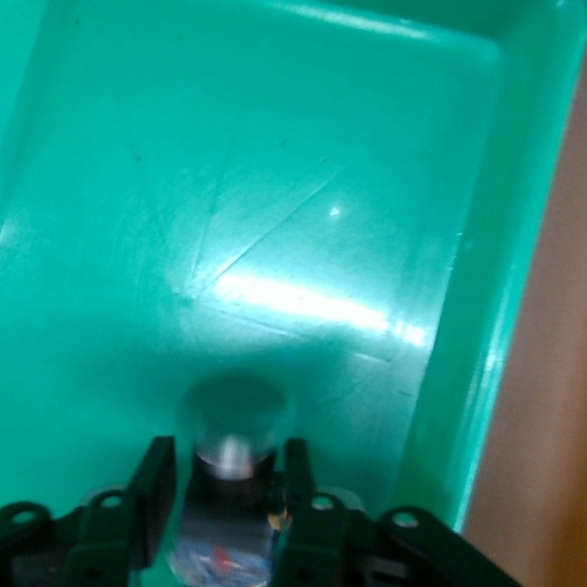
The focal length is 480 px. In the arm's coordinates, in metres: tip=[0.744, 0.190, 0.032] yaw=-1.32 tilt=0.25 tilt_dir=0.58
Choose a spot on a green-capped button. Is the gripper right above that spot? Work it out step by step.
Green-capped button: pixel (232, 422)
Where the gripper would land: (231, 467)
Offset right in the picture ≈ 0.002 m
Offset up in the picture ≈ 0.017 m
Picture right, in the arm's axes = (cos(yaw), sin(yaw)) = (cos(-1.32), sin(-1.32)) = (0.248, -0.969)
Picture up, in the arm's axes = (-sin(yaw), cos(yaw)) = (0.969, 0.248)
Move = offset right · picture right + offset up · picture up = 0.002 · (0.248, -0.969) + 0.017 · (0.969, 0.248) = (0.017, 0.002) m
Goal = tip + move = (0.744, 0.190) + (0.017, 0.002) = (0.761, 0.192) m
Length of the move = √(0.017² + 0.002²) = 0.017 m
Lined up (within 0.02 m)? 0.017 < 0.02, so yes
